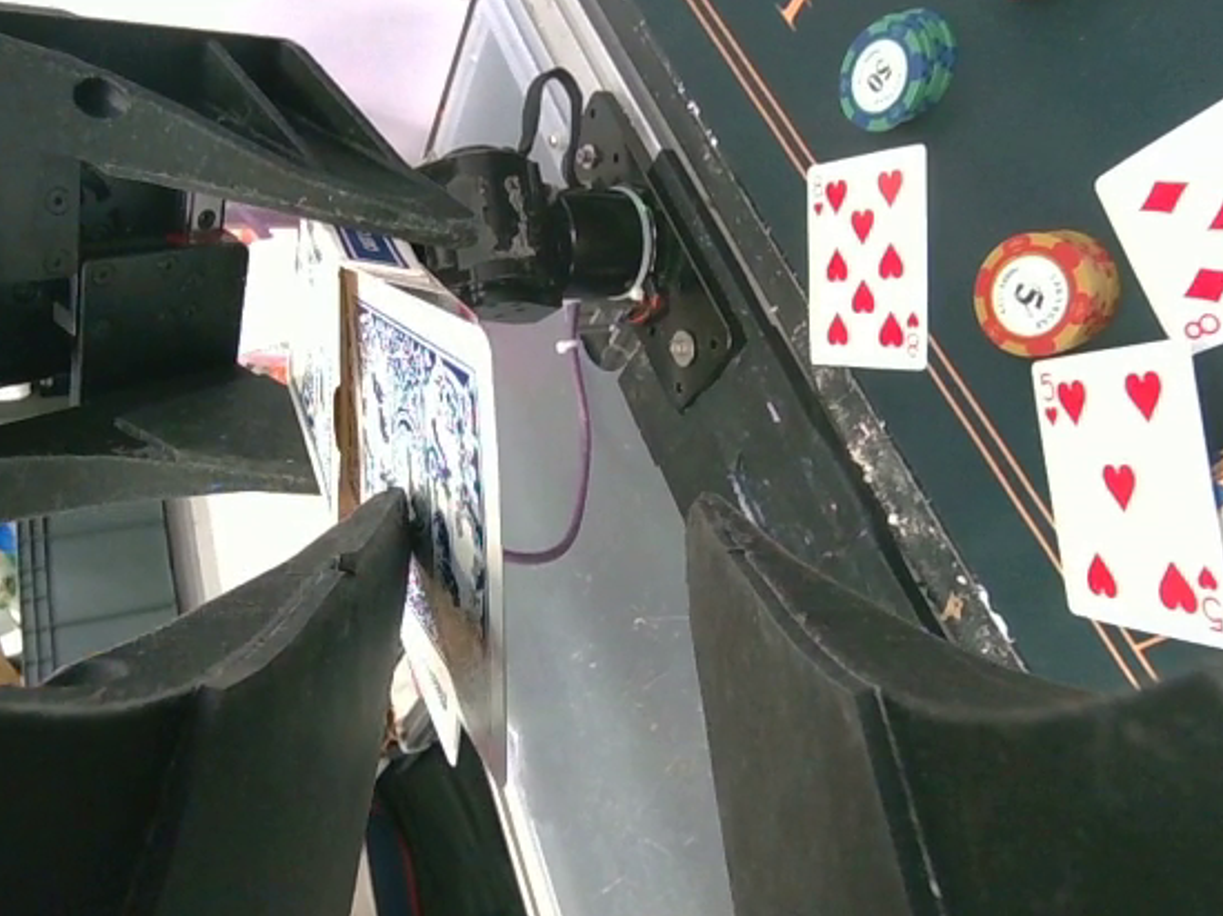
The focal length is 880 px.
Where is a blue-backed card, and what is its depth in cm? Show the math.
Position in the image: (428, 383)
Edge pixels: (418, 299), (446, 750)
Size in the image = sqrt((446 - 418)^2 + (750 - 299)^2) = 452 px
Physical size ≈ 7.5 cm
Distance from the camera = focal length * physical size / size in the image = 880 * 7.5 / 452 = 14.6 cm
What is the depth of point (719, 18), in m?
0.43
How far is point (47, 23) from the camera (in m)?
0.18
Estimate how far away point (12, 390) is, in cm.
21.9
